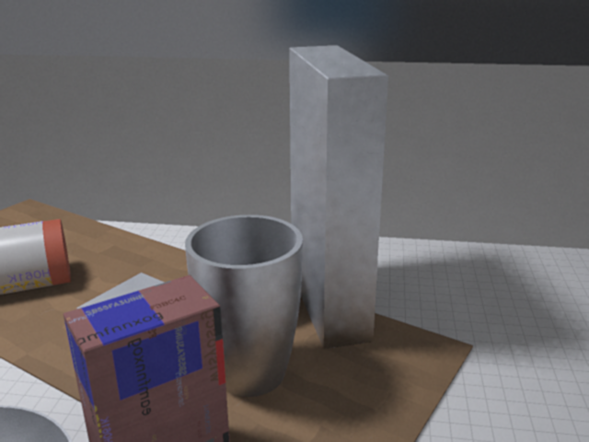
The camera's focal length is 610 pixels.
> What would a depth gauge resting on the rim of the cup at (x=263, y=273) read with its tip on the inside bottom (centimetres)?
10.3 centimeters
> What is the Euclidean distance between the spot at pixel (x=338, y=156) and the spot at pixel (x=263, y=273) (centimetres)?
9.5 centimeters
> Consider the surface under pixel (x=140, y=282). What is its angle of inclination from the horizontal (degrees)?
0 deg
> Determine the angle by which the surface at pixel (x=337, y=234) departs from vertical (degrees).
0 deg
